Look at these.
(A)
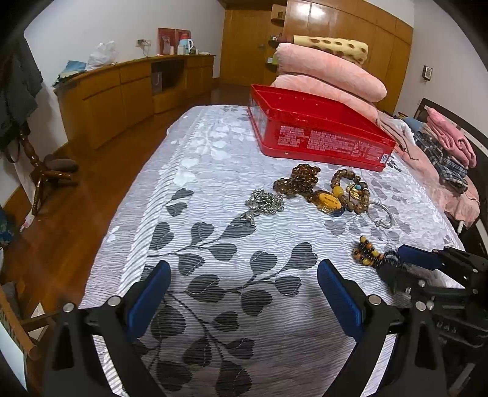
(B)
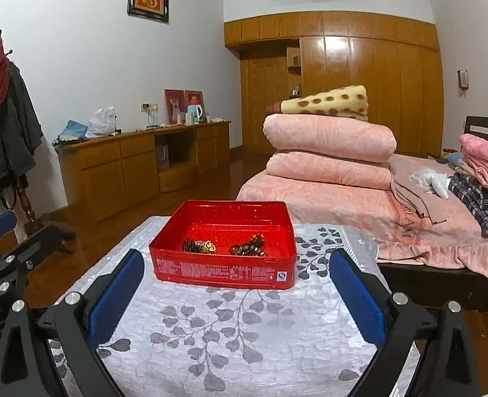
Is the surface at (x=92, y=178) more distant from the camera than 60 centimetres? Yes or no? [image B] yes
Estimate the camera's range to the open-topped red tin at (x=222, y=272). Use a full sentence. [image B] The distance between the lens and the open-topped red tin at (x=222, y=272) is 34.5 centimetres.
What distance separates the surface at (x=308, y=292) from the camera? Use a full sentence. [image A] Relative to the camera, the surface at (x=308, y=292) sits at a depth of 12.1 centimetres.
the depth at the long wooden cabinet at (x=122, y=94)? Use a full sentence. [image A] The distance from the camera to the long wooden cabinet at (x=122, y=94) comes out to 103.7 centimetres.
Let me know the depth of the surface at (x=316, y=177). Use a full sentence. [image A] The estimated depth of the surface at (x=316, y=177) from the camera is 21.0 centimetres.
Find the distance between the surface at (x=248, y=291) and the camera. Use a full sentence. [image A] Looking through the camera, the surface at (x=248, y=291) is about 11.9 centimetres away.
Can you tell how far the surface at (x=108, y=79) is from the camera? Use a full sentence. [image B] The distance between the lens and the surface at (x=108, y=79) is 165.5 centimetres.
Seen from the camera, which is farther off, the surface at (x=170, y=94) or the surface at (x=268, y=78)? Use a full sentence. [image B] As for the surface at (x=170, y=94) and the surface at (x=268, y=78), the farther away is the surface at (x=268, y=78).
